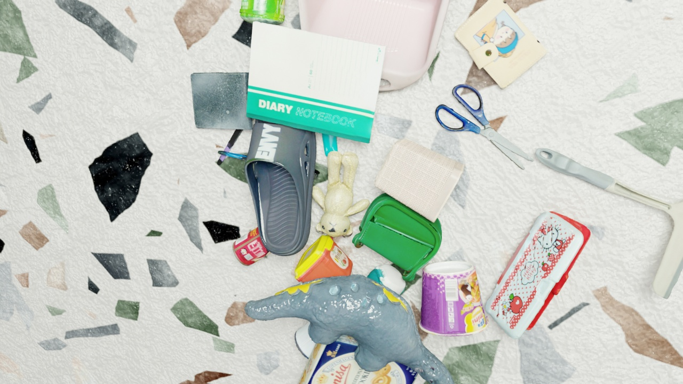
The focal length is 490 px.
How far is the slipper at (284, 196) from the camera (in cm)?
79.9
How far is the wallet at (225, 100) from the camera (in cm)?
84.5
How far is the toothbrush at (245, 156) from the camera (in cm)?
85.9
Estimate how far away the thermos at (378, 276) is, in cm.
86.7
